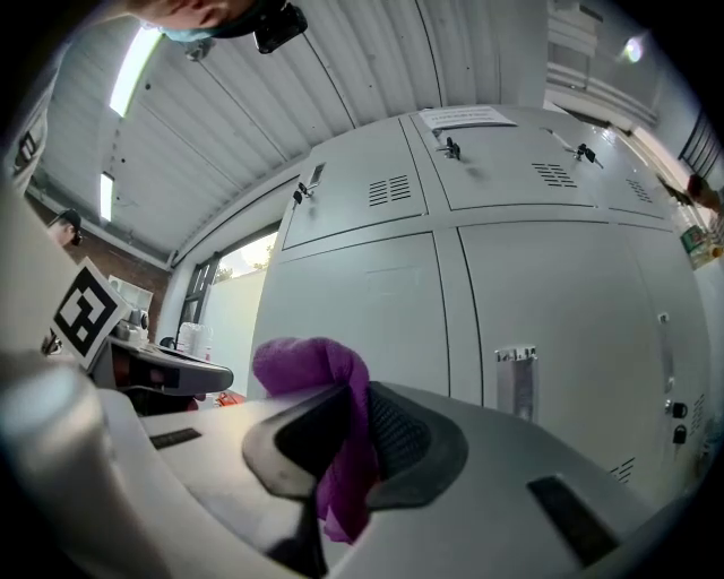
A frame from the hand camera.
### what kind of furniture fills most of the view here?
grey metal lockers

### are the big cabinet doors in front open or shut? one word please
shut

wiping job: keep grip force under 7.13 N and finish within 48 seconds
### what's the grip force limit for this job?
7.13 N

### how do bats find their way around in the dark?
most bats use echolocation, making sounds and listening for the echoes.

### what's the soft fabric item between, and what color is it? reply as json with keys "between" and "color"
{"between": "gripper jaws", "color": "purple"}

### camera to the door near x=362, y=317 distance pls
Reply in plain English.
Measured from the camera, the door near x=362, y=317 is 19.4 cm away.

